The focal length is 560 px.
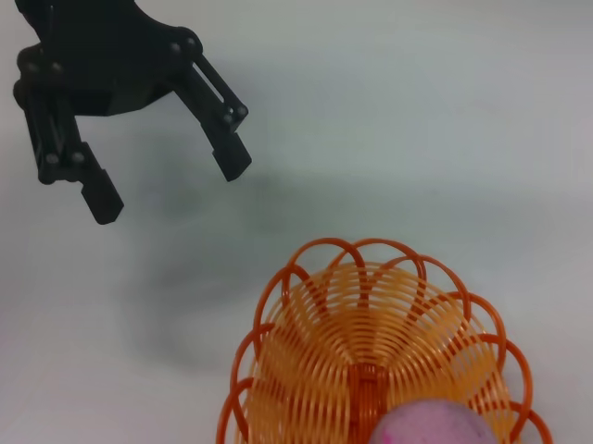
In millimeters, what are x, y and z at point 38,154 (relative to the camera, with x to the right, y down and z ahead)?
(-112, -30, 242)

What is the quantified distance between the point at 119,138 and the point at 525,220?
271 mm

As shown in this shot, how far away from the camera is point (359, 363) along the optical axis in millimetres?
271

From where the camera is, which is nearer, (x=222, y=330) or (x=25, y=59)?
(x=25, y=59)

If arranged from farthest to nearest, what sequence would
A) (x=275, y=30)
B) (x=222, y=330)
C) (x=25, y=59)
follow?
(x=275, y=30)
(x=222, y=330)
(x=25, y=59)

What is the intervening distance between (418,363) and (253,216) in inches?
5.23

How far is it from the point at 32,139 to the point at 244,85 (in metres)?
0.21

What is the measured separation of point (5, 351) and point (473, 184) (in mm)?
291

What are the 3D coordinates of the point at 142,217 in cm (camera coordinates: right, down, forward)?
(-9.5, -0.3, 33.6)

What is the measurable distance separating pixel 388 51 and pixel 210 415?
1.112 feet

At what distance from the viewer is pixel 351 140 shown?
397 millimetres

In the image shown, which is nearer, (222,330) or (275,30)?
(222,330)

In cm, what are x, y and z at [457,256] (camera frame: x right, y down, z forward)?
(9.2, 2.0, 33.3)

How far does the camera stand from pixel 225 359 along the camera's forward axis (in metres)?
0.28

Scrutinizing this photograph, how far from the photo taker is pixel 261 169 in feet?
1.22

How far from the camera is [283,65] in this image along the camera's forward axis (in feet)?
1.48

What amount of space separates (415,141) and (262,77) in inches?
5.12

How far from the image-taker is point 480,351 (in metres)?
0.26

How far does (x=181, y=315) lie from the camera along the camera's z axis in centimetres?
29.4

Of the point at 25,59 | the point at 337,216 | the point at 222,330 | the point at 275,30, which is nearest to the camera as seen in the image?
the point at 25,59

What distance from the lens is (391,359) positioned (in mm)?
272

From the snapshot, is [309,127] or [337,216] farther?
[309,127]

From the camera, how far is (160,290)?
303 millimetres
